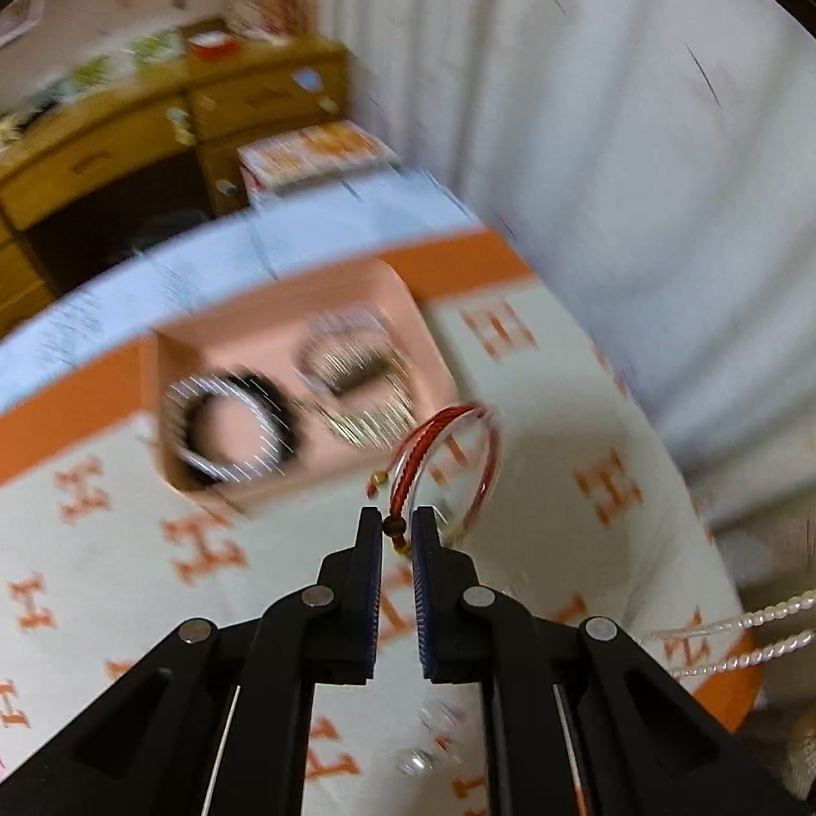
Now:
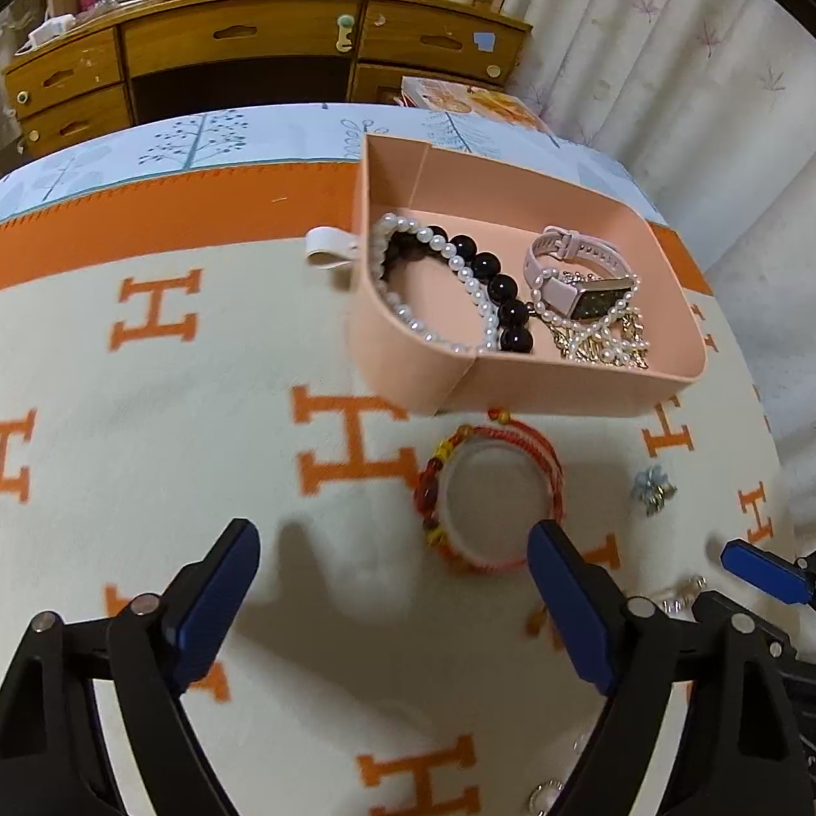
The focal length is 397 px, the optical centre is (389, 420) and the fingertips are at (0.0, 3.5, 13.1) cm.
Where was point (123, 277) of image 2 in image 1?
[53, 470]
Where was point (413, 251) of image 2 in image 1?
[211, 397]
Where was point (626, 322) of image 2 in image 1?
[389, 378]
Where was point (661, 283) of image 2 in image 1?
[411, 330]
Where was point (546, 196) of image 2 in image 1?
[309, 295]
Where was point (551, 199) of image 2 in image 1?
[315, 293]
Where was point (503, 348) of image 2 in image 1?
[279, 457]
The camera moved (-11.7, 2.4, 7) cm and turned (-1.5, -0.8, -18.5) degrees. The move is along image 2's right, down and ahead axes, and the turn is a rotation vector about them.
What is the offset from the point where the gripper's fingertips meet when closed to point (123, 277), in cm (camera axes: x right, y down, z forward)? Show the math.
In image 1: (53, 470)
Lens distortion: too large to triangulate
Estimated depth ≈ 16.1 cm
Right of the camera ≈ -13.7 cm
Down from the camera ≈ -7.4 cm
Offset = (right, down, depth) − fingertips = (-13.7, -7.4, 16.1) − (0.0, 3.5, 13.1) = (-13.7, -10.9, 3.0) cm
Between the fingers? no
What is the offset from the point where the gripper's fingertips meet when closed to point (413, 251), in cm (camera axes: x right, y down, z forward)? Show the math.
In image 1: (211, 397)
Lens distortion: too large to triangulate
Estimated depth ≈ 18.6 cm
Right of the camera ≈ 1.2 cm
Down from the camera ≈ -8.5 cm
Offset = (right, down, depth) − fingertips = (1.2, -8.5, 18.6) − (0.0, 3.5, 13.1) = (1.2, -12.0, 5.5) cm
Between the fingers? no
